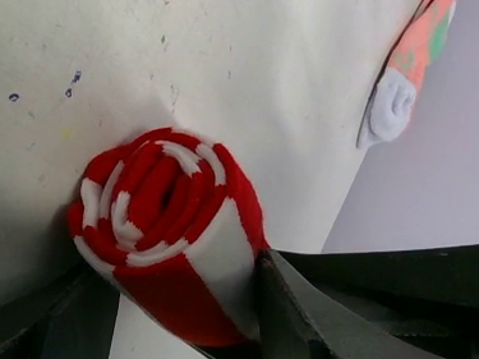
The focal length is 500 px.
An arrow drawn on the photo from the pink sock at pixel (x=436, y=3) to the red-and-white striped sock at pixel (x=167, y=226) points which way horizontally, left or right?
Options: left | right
left
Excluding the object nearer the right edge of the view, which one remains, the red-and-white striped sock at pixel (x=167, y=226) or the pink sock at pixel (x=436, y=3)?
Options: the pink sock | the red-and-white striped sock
the red-and-white striped sock
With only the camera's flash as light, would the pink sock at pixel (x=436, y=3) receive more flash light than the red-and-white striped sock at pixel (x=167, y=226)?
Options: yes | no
no
